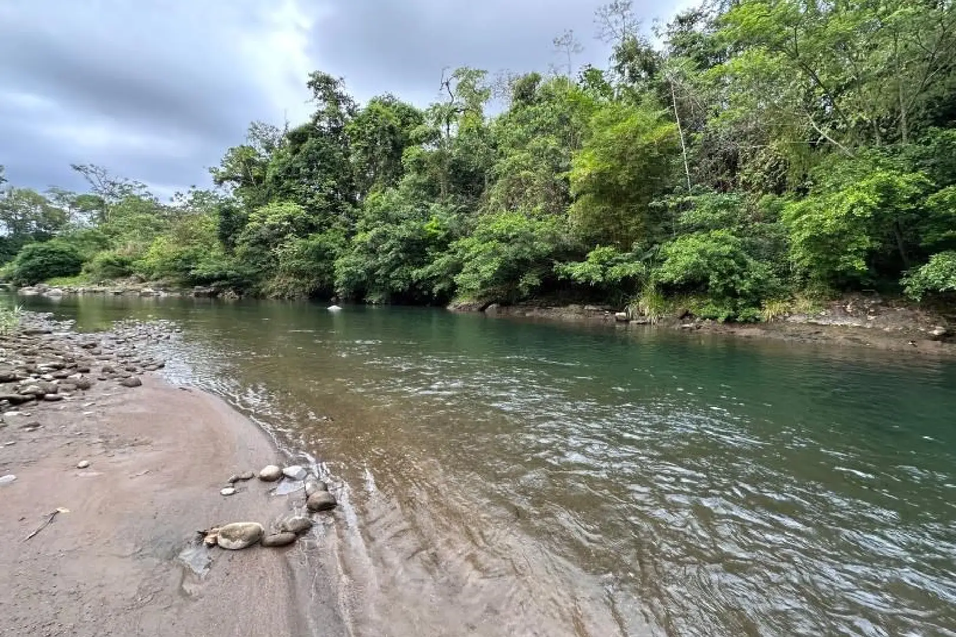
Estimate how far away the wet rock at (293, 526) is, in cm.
328.9
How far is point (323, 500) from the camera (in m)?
3.65
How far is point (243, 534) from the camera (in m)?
3.10
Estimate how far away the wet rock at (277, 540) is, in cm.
309.4
